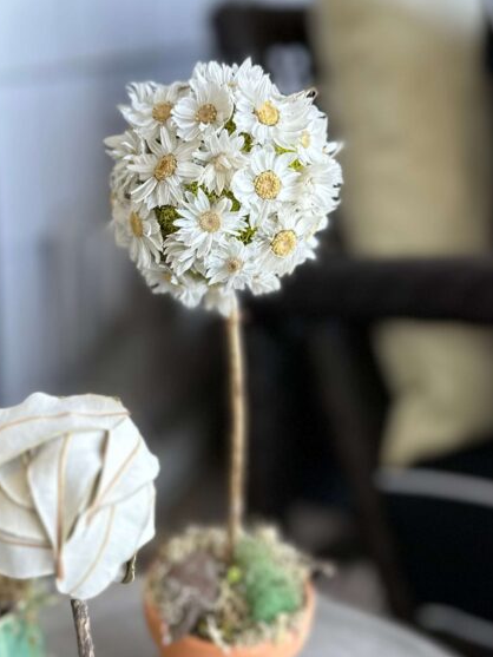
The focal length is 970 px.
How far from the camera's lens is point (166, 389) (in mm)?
1805

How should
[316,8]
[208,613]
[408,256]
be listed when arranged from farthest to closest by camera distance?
[316,8] > [408,256] > [208,613]

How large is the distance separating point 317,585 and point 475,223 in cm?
60

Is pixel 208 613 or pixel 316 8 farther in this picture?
pixel 316 8

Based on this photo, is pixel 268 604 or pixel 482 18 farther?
pixel 482 18

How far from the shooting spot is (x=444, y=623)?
117cm

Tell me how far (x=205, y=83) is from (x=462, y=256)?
56 cm

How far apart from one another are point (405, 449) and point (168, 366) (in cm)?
73

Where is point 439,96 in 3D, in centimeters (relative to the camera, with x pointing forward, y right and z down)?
(118, 23, -28)

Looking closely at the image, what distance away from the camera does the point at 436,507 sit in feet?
3.62

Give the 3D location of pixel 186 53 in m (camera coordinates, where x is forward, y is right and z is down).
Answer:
(1.70, -0.10, -0.48)

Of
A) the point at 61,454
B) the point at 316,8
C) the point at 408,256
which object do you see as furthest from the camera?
the point at 316,8

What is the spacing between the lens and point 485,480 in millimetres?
1081

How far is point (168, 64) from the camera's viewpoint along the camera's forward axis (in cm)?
164

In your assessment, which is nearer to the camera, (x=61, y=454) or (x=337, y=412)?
(x=61, y=454)

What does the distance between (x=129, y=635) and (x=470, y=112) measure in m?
0.73

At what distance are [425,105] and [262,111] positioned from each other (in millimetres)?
689

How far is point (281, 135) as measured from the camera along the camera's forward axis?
54 centimetres

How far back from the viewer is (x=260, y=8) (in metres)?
1.38

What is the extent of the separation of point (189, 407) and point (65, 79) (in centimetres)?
76

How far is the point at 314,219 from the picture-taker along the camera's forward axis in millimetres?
566

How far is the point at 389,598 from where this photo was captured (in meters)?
1.19

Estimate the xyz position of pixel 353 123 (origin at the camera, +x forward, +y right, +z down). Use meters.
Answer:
(1.22, 0.13, -0.26)
